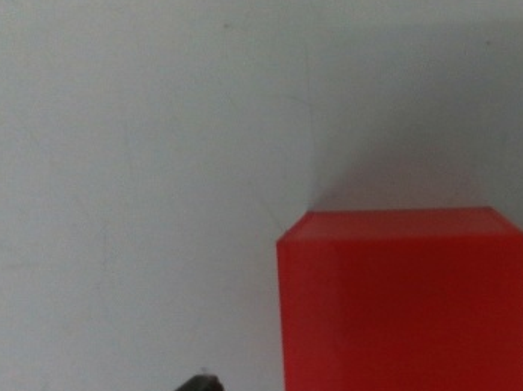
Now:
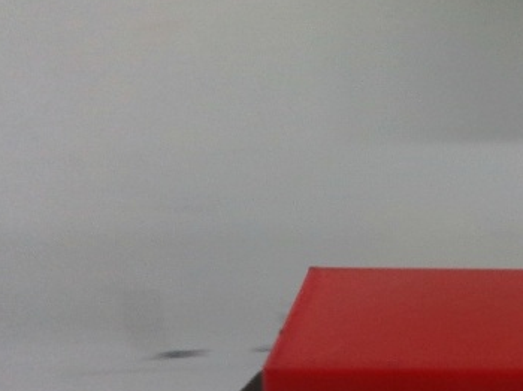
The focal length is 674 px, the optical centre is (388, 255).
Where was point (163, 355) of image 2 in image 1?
out of view
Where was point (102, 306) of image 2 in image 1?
out of view
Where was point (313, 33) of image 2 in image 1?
out of view
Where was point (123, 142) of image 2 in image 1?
out of view
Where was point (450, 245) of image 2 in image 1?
out of view
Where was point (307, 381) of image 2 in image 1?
on the gripper
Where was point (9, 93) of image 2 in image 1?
out of view
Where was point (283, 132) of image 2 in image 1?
out of view
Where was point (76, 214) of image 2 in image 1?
out of view
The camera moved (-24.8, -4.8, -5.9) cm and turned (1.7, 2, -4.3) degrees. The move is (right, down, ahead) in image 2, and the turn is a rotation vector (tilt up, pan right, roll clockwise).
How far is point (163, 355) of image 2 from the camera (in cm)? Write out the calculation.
Same point in image 1: out of view, so can't triangulate
Depth: about 22.2 cm
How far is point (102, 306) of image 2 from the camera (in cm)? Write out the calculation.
Same point in image 1: out of view, so can't triangulate
Depth: about 21.9 cm
